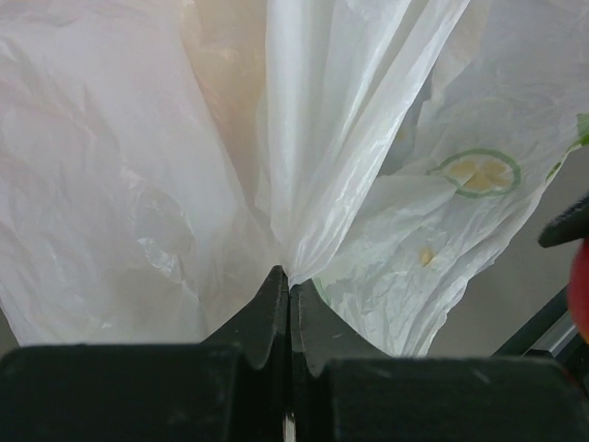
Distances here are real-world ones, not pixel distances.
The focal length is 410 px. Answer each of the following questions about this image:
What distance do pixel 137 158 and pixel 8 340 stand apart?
11.2 cm

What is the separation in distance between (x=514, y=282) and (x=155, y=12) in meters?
0.38

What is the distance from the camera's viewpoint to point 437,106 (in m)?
0.28

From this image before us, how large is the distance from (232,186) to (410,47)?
0.433 ft

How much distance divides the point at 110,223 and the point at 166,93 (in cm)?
8.1

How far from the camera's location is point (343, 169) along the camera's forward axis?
5.33 inches

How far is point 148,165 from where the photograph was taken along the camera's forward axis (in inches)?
8.88

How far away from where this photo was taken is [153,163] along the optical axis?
0.745 ft

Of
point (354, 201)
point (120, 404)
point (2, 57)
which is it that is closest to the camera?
point (120, 404)

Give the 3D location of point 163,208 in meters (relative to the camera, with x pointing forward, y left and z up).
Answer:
(0.228, 0.075, 0.007)

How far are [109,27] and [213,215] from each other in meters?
0.12

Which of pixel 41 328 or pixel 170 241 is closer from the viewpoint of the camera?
pixel 41 328

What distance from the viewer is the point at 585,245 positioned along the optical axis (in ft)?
0.53

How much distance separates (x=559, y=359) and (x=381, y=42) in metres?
0.41

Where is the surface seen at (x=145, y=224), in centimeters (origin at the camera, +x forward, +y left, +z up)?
(22.5, 8.4, -0.2)

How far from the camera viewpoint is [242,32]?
24.6cm

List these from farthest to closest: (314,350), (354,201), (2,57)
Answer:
(2,57) > (354,201) > (314,350)

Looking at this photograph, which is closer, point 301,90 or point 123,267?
point 301,90

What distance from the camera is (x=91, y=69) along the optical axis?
21.5 cm

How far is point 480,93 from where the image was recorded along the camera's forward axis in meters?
0.27

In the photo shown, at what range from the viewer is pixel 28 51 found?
0.20 m

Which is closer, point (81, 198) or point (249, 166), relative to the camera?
point (81, 198)

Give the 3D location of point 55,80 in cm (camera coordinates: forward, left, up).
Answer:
(20.8, 12.5, 7.4)
